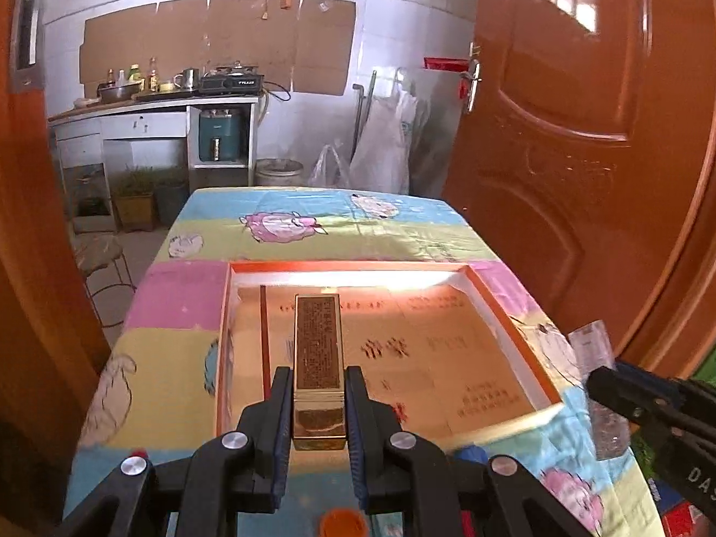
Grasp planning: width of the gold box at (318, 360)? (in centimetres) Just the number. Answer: 1.7
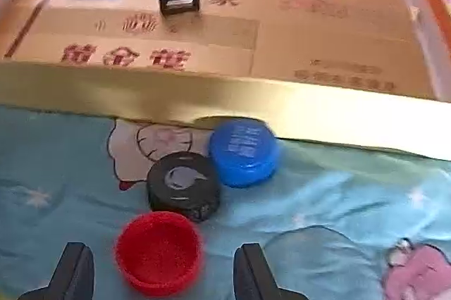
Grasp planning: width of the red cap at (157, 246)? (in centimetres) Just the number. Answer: 3.1
